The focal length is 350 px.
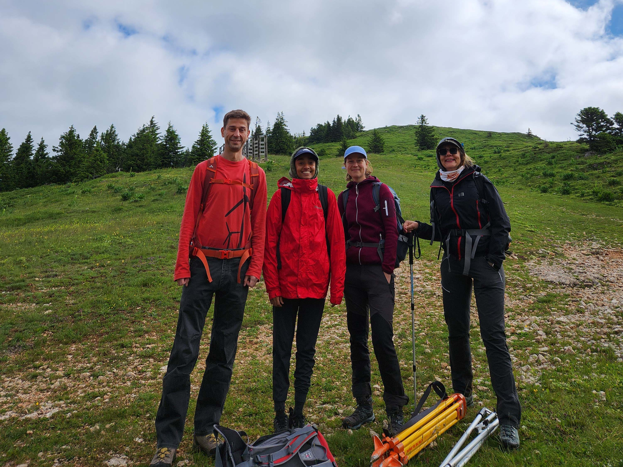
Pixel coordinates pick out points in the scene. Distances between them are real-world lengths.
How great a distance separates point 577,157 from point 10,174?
74849 mm

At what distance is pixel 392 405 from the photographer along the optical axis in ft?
12.4

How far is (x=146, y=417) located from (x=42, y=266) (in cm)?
899

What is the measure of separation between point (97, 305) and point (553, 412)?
8678 mm

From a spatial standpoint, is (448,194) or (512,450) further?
(448,194)

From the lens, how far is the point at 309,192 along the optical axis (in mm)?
3881

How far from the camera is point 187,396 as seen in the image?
3.36 metres

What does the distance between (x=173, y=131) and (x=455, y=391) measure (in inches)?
2146

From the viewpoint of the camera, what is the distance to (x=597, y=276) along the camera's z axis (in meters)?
9.94

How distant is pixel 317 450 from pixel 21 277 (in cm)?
1046

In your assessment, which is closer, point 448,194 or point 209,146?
point 448,194

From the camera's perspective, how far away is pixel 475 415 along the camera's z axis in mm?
3924

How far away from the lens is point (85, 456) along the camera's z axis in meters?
3.43

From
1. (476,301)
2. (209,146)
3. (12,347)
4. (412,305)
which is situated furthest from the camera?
(209,146)

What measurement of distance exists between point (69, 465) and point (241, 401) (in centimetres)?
186

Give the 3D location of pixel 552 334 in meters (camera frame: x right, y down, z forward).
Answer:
(4.37, 1.84, 6.37)

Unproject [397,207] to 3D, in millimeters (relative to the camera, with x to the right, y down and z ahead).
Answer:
(1039, -314, 4258)

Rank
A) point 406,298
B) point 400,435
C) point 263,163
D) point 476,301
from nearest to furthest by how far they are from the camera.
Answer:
point 400,435 < point 476,301 < point 406,298 < point 263,163

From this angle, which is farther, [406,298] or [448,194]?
[406,298]

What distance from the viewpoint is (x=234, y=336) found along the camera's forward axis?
364 cm

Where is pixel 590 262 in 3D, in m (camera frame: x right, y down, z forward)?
(9.12, 0.94, 11.50)

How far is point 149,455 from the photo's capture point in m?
3.46

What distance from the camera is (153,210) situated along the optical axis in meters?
18.9
